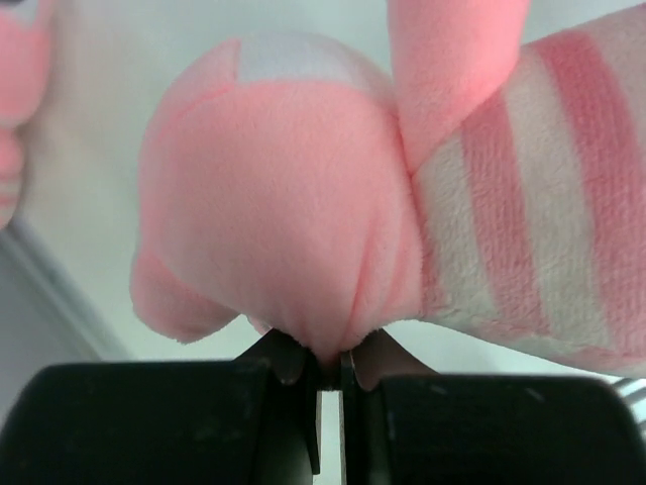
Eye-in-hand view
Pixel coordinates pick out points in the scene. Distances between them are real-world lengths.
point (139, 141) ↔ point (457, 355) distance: 30.6 centimeters
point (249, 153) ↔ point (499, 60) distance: 5.4 centimeters
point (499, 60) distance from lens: 7.8 centimeters
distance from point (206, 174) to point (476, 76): 5.9 centimeters
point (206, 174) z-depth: 8.4 centimeters
